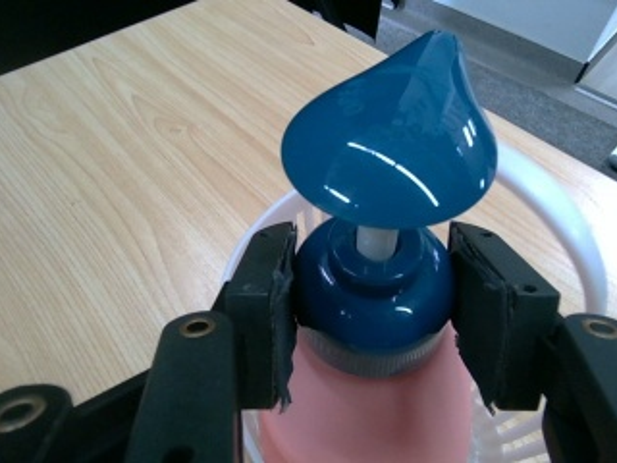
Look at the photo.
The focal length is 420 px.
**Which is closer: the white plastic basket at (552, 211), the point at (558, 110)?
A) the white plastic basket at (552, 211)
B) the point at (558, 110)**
A

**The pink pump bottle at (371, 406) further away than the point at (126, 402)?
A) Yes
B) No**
A

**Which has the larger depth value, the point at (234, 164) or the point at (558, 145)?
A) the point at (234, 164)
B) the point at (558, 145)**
B

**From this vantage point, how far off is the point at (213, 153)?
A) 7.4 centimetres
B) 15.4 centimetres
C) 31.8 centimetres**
C

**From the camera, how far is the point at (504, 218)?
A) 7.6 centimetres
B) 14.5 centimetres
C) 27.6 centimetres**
C

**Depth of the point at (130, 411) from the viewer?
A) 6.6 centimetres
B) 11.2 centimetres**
A

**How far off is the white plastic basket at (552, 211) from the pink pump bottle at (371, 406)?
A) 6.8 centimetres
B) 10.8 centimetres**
A

